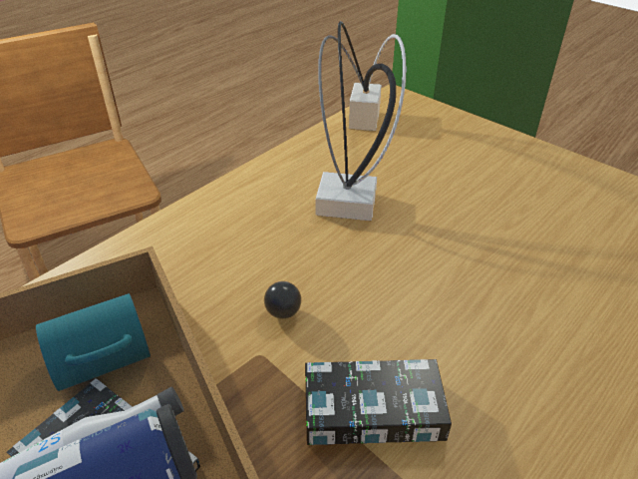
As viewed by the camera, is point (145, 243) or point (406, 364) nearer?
point (406, 364)

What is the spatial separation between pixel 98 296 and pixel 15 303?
10.6 centimetres

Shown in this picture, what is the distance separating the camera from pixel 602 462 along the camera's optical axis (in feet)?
2.176

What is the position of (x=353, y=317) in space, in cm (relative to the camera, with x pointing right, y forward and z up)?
(4.9, 82.7, -11.2)

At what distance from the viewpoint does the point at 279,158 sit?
1.142 meters

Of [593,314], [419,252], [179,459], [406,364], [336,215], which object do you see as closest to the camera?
[179,459]

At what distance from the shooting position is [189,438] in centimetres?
67.8

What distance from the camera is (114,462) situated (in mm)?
516

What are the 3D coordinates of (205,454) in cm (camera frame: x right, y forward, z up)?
(-13.0, 66.3, -24.7)

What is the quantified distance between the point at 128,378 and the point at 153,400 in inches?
5.51

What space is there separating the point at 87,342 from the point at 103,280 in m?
0.141

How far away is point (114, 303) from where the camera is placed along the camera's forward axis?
723 mm

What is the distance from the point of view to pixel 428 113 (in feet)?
4.194

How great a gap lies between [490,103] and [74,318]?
1440mm

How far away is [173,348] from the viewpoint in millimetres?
778

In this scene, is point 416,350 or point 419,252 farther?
point 419,252

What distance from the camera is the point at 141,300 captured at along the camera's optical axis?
2.769 ft

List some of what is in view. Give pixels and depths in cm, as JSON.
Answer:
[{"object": "mug", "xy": [92, 341], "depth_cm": 69.1}, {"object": "box", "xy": [375, 402], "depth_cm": 67.5}, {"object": "ball", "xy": [282, 299], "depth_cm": 79.0}]
